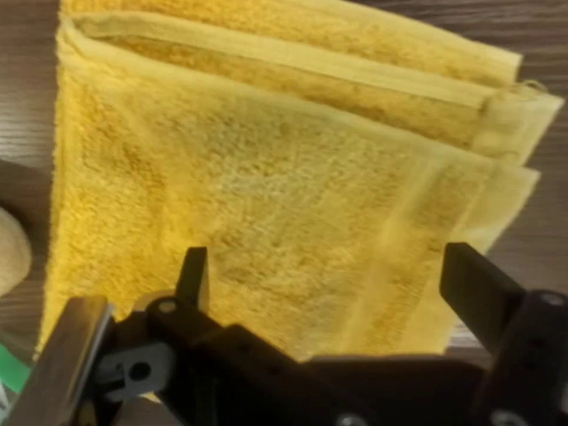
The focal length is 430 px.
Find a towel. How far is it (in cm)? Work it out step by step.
Pixel: (223, 161)
Endpoints: (55, 172), (525, 200)
Apparent size = sqrt((525 - 55)**2 + (200 - 172)**2) = 471 px
True size ~ 17.9 cm
Distance = focal length * true size / apparent size = 430 * 17.9 / 471 = 16.3 cm
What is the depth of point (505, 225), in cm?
16.8
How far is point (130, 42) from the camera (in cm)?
14.7
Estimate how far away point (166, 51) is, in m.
0.148
